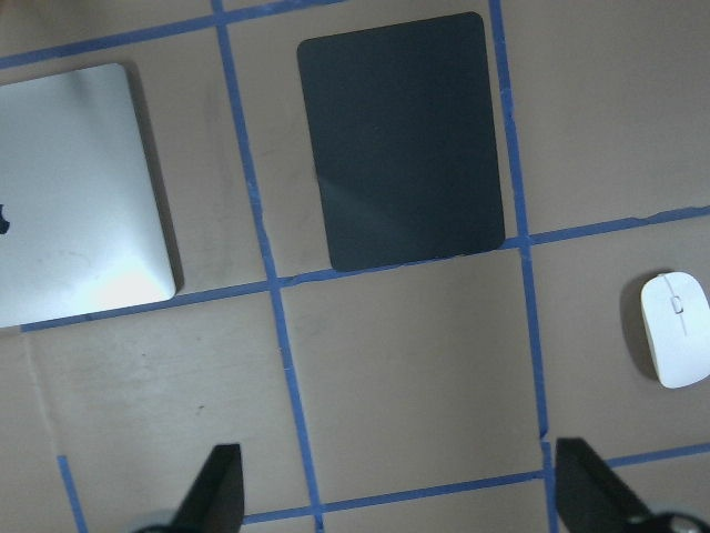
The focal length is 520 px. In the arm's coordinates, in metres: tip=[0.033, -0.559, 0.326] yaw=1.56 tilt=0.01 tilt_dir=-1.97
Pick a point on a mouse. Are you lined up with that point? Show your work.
Mouse: pixel (673, 302)
Going straight down, the gripper lands at: (375, 290)
Error right in the image ≈ 0.276 m
Error up in the image ≈ -0.017 m
Image right, in the arm's axes = (cos(yaw), sin(yaw)) = (cos(1.56), sin(1.56)) = (0.011, 1.000)
Image up, in the arm's axes = (-sin(yaw), cos(yaw)) = (-1.000, 0.011)
Move = error right × image right + error up × image up = 0.276 × (0.011, 1.000) + (-0.017) × (-1.000, 0.011) = (0.020, 0.276) m
Target = tip + move = (0.033, -0.559) + (0.020, 0.276) = (0.053, -0.283) m
Distance to move = √(0.020² + 0.276²) = 0.277 m
Lined up (within 0.02 m)? 0.277 ≥ 0.02, so no
